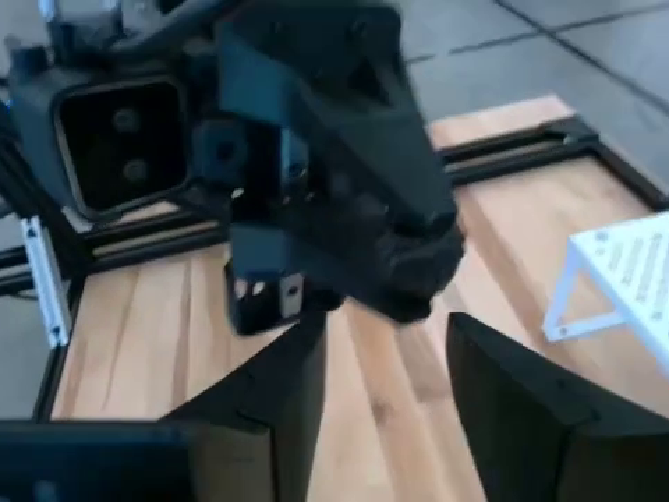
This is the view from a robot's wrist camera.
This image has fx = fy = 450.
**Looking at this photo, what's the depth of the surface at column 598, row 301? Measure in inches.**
18.4in.

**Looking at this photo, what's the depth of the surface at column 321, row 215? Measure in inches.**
6.3in.

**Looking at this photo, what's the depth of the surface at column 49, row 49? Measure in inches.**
5.4in.

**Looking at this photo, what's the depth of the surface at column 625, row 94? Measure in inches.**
89.2in.

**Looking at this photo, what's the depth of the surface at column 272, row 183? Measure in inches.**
6.7in.

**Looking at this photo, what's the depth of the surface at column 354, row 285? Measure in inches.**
5.1in.

